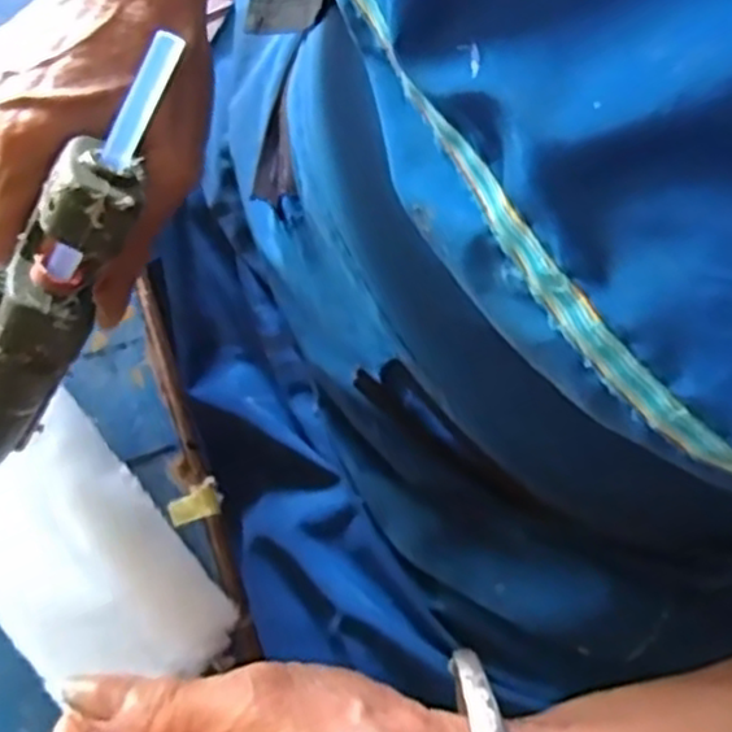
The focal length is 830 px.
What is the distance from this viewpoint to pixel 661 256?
17.8 centimetres

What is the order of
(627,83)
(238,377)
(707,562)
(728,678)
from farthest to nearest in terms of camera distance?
(238,377), (707,562), (728,678), (627,83)

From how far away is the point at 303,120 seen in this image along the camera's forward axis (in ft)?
1.081

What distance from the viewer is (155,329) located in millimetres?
320

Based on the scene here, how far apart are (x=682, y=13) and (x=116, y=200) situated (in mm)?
138

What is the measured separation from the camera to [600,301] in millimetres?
194

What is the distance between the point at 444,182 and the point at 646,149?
0.236 ft

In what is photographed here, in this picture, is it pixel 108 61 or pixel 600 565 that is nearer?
pixel 108 61

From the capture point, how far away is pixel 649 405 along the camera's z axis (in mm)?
200

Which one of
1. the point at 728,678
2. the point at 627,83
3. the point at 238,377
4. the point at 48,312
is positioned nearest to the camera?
the point at 627,83

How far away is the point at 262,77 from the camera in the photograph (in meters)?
0.402

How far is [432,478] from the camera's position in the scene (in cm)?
37.0

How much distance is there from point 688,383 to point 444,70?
0.089m

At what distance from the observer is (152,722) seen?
241mm

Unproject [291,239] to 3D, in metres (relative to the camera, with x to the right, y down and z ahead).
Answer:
(-0.031, -0.054, 0.344)

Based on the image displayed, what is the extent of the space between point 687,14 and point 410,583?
0.943ft

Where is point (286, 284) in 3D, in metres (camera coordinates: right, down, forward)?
(-0.035, -0.036, 0.359)

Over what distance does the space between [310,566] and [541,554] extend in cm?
11.0

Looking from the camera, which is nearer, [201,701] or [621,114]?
[621,114]

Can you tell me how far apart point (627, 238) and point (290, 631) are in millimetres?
292

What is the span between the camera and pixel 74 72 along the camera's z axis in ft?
0.762

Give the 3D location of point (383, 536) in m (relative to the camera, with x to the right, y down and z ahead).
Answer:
(0.007, 0.075, 0.398)

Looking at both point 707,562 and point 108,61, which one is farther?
point 707,562
